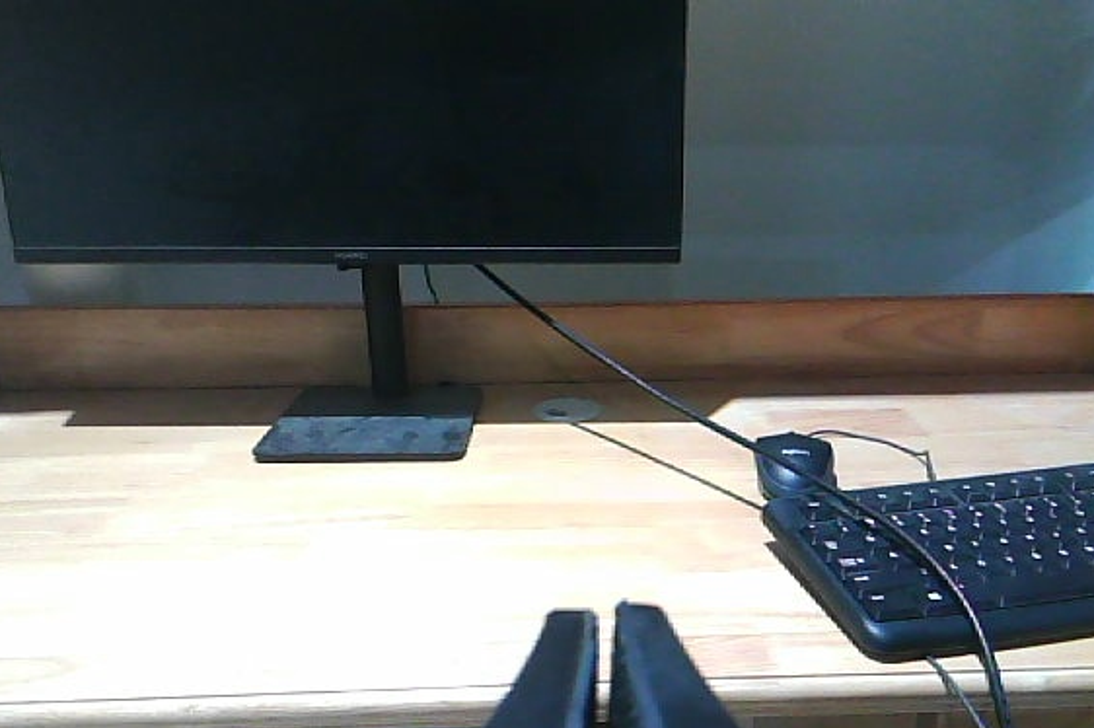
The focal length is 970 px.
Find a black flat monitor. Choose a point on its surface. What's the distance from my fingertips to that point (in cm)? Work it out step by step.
Where the fingertips would meet: pixel (608, 677), depth ≈ 12.0 cm
Black flat monitor: pixel (335, 127), depth ≈ 75.4 cm
Forward = object depth - fingertip depth = 75.4 - 12.0 = 63.4 cm
Right of the fingertips ≈ -21.1 cm
Down from the fingertips ≈ -27.0 cm
Total distance = sqrt(forward^2 + right^2 + down^2) = sqrt(63.4^2 + (-21.1)^2 + (-27.0)^2) = 72.1 cm
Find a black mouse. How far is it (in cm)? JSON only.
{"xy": [799, 462], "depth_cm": 71.7}
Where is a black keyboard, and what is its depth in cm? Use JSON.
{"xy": [1034, 547], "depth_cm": 59.7}
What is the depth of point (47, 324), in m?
1.02
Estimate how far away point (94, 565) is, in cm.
68.1
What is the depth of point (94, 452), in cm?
86.9
